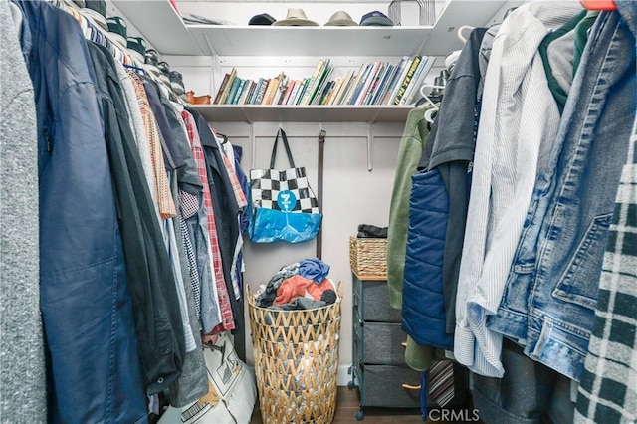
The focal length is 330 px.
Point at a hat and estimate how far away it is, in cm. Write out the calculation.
Pixel: (296, 19)
Edge pixels: (272, 24), (318, 24)
Span in the image = 318 - 272 = 46 px
True span: about 24.3 cm
Distance from the camera = focal length * true span / span in the image = 330 * 24.3 / 46 = 174.3 cm
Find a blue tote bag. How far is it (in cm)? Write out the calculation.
Pixel: (282, 202)
Edge pixels: (279, 129), (288, 242)
Span in the image = sqrt((288 - 279)^2 + (242 - 129)^2) = 113 px
True span: about 67.6 cm
Distance from the camera = focal length * true span / span in the image = 330 * 67.6 / 113 = 197.4 cm
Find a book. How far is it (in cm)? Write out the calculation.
Pixel: (407, 80)
Edge pixels: (395, 104), (419, 56)
Span in the image = sqrt((419 - 395)^2 + (104 - 56)^2) = 54 px
True span: about 28.8 cm
Distance from the camera = focal length * true span / span in the image = 330 * 28.8 / 54 = 176.0 cm
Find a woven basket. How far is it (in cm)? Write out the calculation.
Pixel: (368, 256)
Edge pixels: (350, 236), (385, 276)
Span in the image = sqrt((385 - 350)^2 + (276 - 236)^2) = 53 px
True span: about 28.2 cm
Distance from the camera = focal length * true span / span in the image = 330 * 28.2 / 53 = 175.6 cm
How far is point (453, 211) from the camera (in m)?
0.953
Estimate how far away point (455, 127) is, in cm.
93.2
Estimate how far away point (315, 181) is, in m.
2.127
